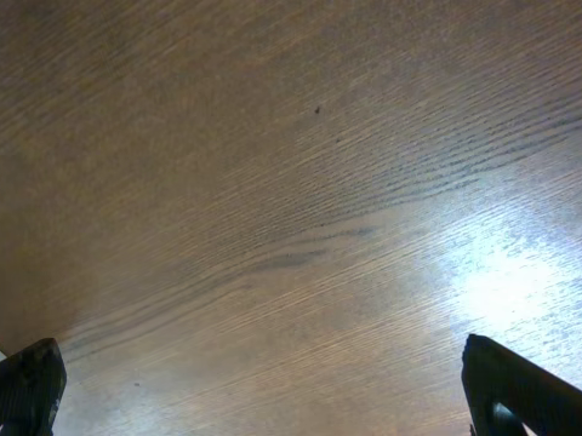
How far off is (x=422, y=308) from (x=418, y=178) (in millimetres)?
100

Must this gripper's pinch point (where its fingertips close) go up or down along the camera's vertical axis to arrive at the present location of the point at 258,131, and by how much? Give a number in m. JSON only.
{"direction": "up", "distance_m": 0.092}

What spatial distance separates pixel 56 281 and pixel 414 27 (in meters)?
0.309

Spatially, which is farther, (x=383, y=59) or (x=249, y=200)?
(x=249, y=200)

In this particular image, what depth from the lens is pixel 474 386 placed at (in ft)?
0.309

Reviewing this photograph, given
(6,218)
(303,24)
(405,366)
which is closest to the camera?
(303,24)

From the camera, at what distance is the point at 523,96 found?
25.9cm

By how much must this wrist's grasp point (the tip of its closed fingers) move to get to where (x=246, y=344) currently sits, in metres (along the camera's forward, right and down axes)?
(0.218, -0.026, 0.067)

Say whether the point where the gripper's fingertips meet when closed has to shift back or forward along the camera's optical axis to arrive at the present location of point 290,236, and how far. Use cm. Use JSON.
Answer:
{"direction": "forward", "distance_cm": 19.0}

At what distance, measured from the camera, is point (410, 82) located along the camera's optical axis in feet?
0.834

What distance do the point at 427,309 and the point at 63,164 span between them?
0.938 feet

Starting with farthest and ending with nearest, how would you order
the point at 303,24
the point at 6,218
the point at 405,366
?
1. the point at 405,366
2. the point at 6,218
3. the point at 303,24

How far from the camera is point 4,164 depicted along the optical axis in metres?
0.261

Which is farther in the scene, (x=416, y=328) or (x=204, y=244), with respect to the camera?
(x=416, y=328)

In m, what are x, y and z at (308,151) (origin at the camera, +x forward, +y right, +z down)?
(0.266, 0.011, -0.044)

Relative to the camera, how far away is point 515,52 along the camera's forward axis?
0.251m

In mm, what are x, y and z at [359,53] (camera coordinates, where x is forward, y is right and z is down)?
(248, 42, -102)

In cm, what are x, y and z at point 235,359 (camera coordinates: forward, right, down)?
(31.6, -4.5, 11.5)

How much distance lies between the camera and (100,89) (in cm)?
24.8

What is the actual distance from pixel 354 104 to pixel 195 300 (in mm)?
183

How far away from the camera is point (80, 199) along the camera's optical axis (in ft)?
0.887

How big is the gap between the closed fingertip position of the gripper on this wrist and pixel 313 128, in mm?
192

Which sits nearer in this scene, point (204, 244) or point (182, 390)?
point (204, 244)

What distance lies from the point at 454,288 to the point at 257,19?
0.758ft

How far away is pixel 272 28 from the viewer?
0.241 m

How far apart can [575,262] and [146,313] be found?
1.041 feet

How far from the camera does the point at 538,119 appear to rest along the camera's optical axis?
0.264 metres
